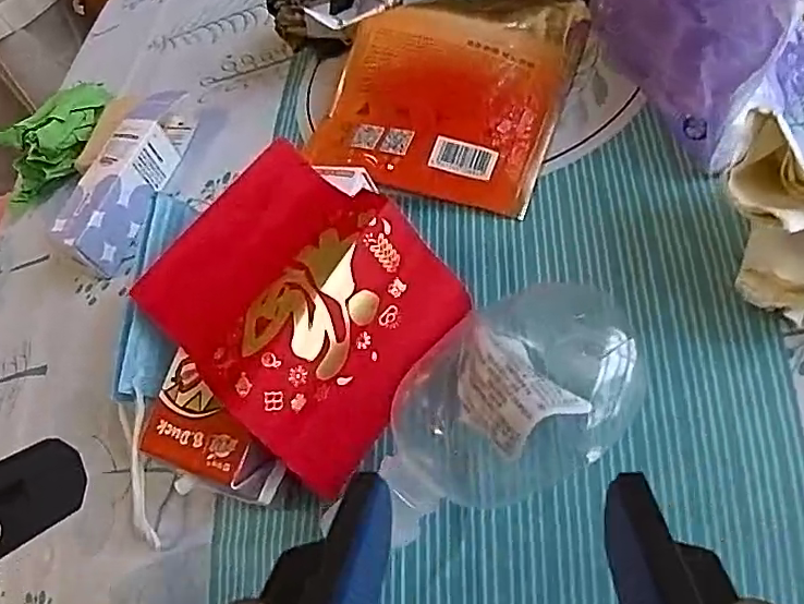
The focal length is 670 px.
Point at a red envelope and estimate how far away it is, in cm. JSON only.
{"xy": [299, 317], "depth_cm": 20.9}
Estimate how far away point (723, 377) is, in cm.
23.2
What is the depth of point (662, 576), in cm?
8.8
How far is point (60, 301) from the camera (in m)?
0.326
